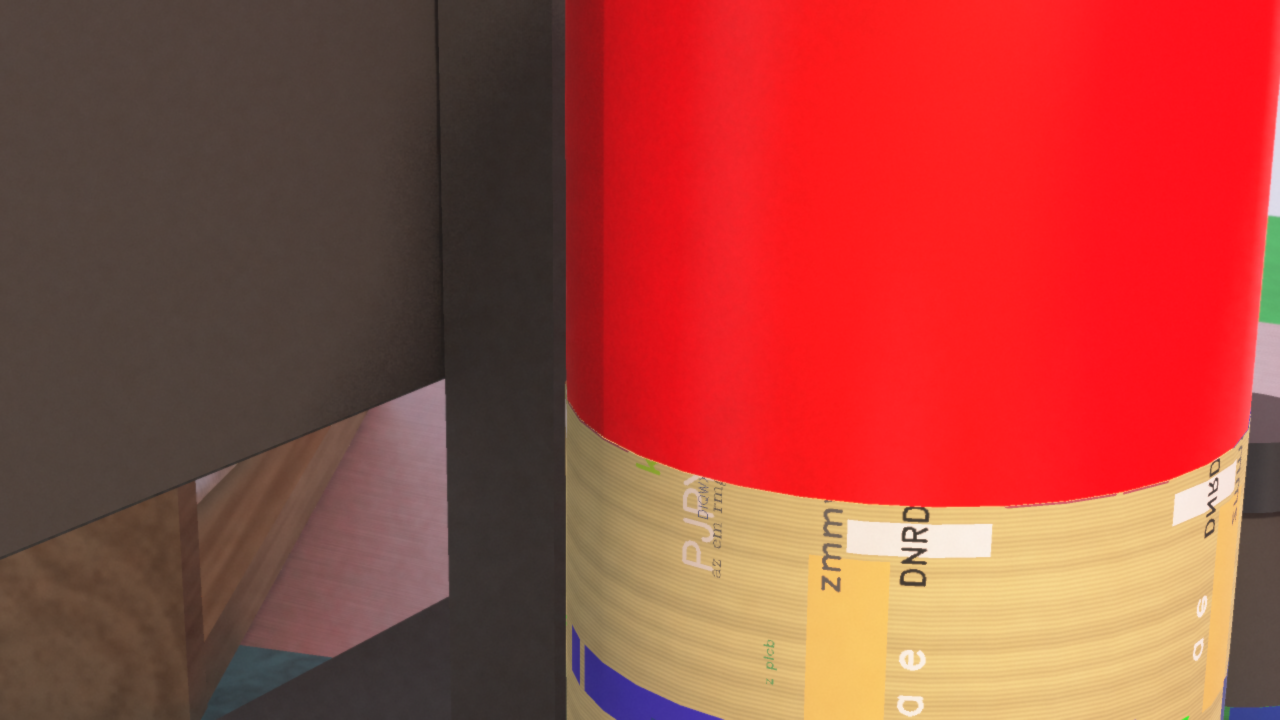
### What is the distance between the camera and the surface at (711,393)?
The range from the camera to the surface at (711,393) is 0.266 m.

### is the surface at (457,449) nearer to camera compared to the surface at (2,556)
no

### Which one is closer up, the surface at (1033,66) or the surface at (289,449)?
Of the surface at (1033,66) and the surface at (289,449), the shallower in depth is the surface at (1033,66).

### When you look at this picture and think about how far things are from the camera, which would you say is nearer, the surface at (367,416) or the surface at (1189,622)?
Between the surface at (367,416) and the surface at (1189,622), the one that comes first in depth is the surface at (1189,622).

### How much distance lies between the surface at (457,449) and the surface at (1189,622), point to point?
The actual distance between the surface at (457,449) and the surface at (1189,622) is close to 0.188 m.

